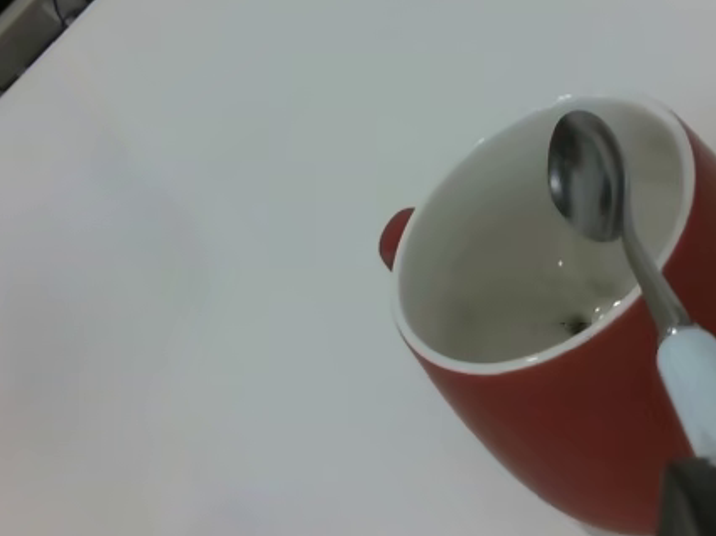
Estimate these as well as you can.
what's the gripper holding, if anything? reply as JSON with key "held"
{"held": "spoon"}
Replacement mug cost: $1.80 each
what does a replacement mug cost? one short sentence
A replacement mug costs $1.80.
Let me check the distance from the surface at (311, 98) to the spoon near (590, 175). In millimetres, please. Format: JSON
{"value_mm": 322}
From where this photo was taken, how far away is the spoon near (590, 175), in millimetres? Format: JSON
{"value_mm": 195}
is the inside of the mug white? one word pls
Yes
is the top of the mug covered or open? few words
open, no lid
